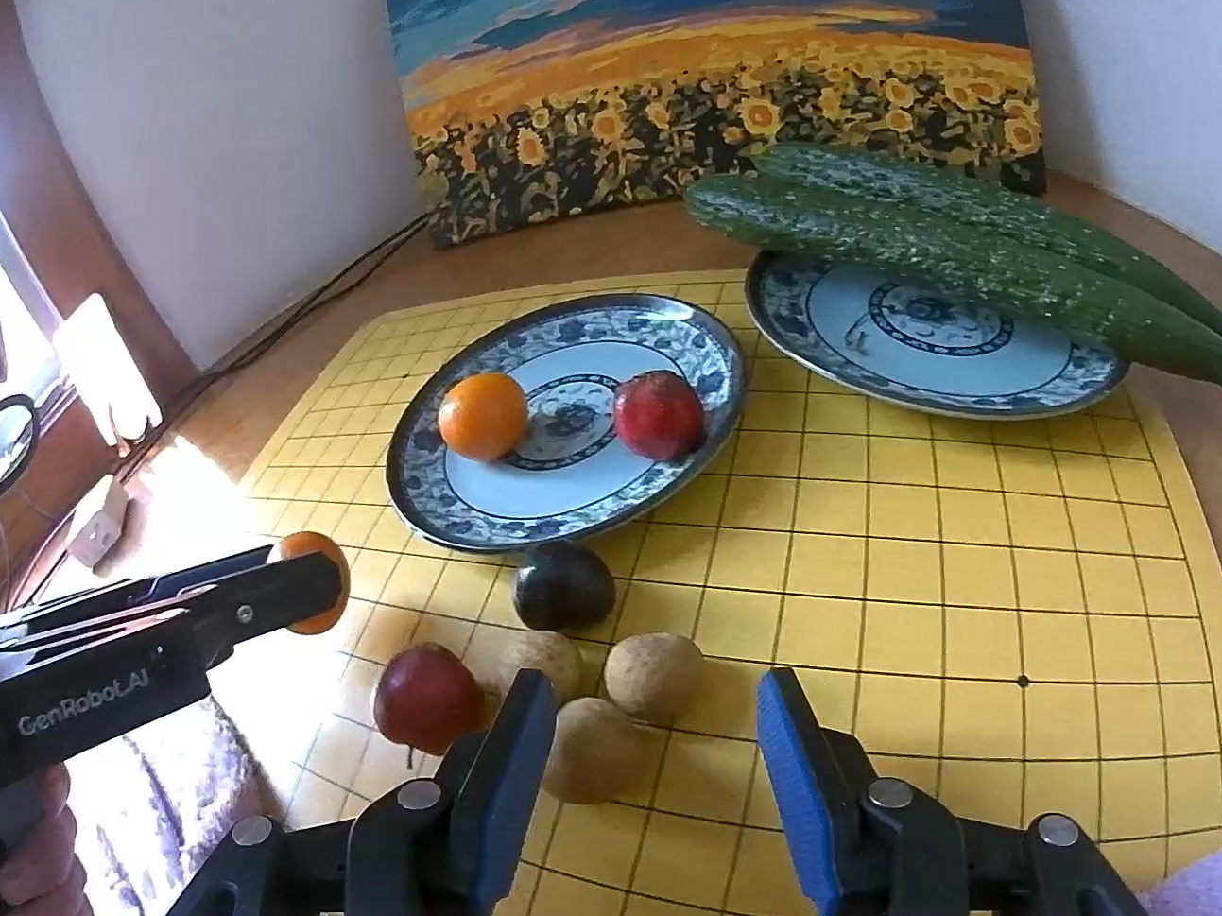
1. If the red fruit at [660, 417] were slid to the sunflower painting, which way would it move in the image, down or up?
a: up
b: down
a: up
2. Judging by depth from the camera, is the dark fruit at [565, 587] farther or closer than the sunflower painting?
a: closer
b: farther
a: closer
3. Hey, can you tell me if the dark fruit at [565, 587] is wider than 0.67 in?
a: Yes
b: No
a: Yes
